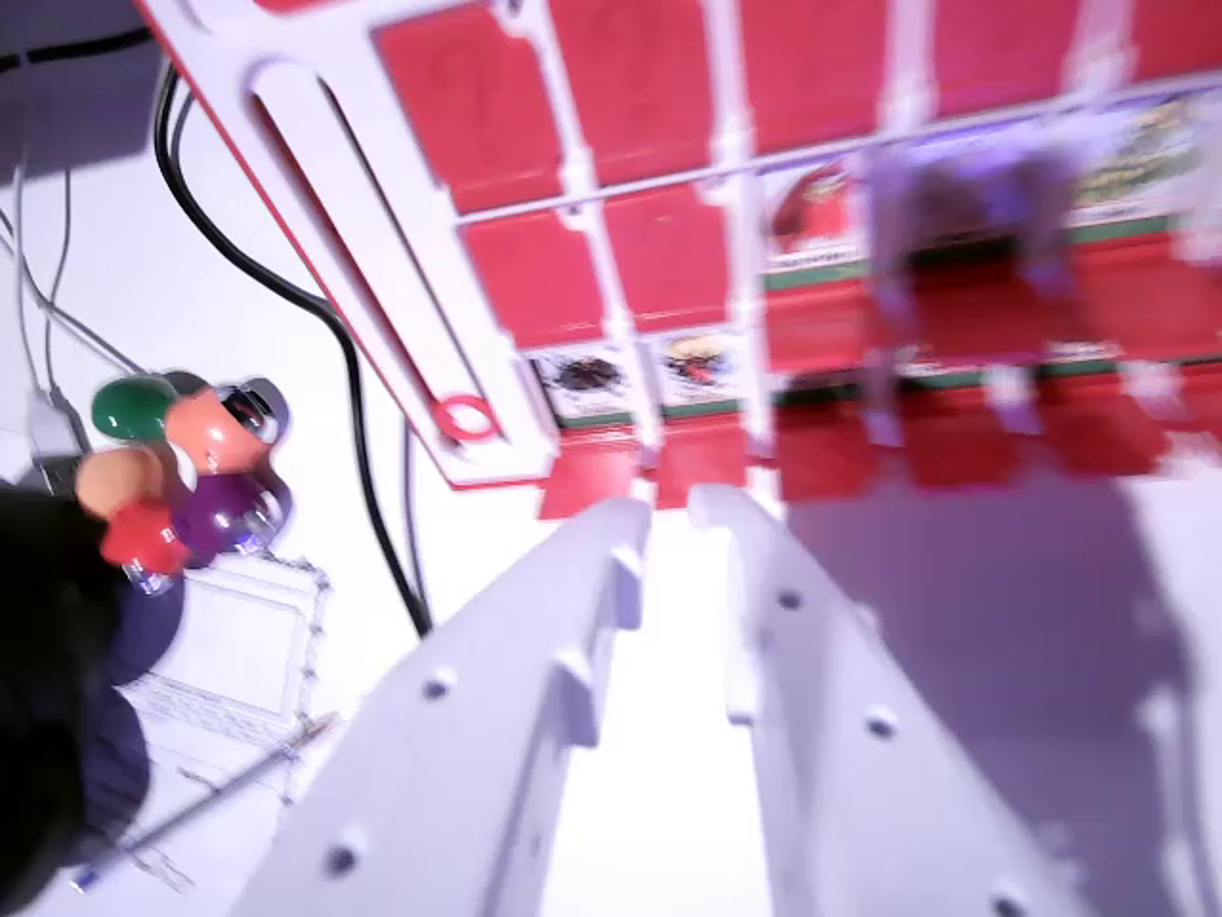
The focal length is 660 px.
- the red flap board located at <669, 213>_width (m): 0.025
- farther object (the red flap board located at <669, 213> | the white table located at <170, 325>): white table
